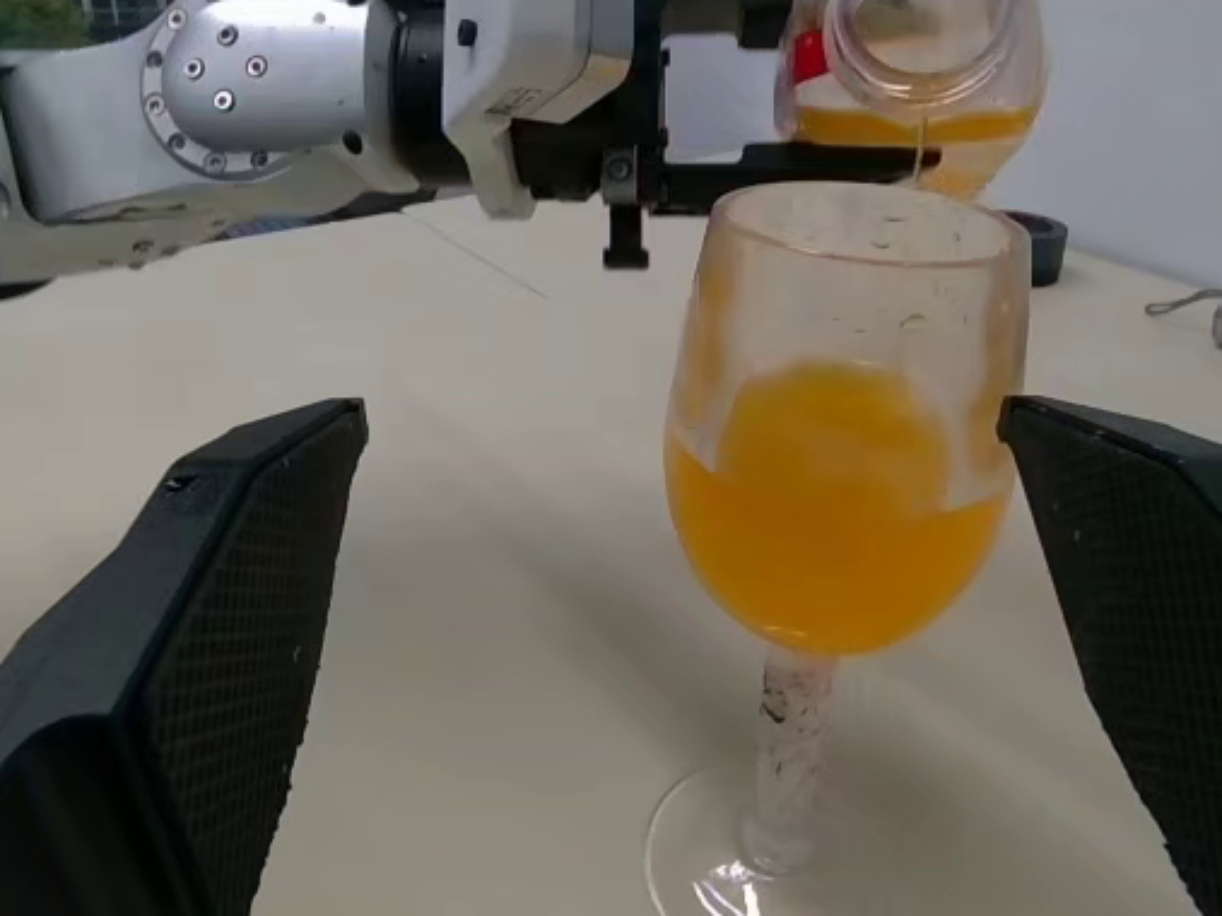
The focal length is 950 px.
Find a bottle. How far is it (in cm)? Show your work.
Position in the image: (914, 49)
Endpoints: (797, 1), (1041, 90)
Apparent span = √((1041 - 797)² + (90 - 1)²) = 260 px
True span ≈ 5.8 cm
Distance from the camera = focal length × true span / apparent span = 950 × 5.8 / 260 = 21.2 cm
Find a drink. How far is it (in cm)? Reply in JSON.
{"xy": [823, 531], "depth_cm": 17.7}
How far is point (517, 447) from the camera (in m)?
0.433
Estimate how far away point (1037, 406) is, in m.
0.098
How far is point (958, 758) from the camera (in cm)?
27.6
